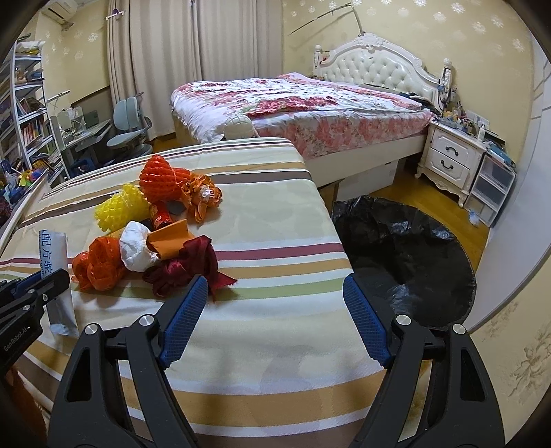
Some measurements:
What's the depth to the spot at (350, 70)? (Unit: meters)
1.96 meters

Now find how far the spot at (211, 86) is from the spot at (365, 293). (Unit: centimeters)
215 centimeters

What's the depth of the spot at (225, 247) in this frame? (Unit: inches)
8 inches

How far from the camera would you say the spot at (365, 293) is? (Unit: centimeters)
9 centimeters

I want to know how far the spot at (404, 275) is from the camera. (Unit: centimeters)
35 centimeters

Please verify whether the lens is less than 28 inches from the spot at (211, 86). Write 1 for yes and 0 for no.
0

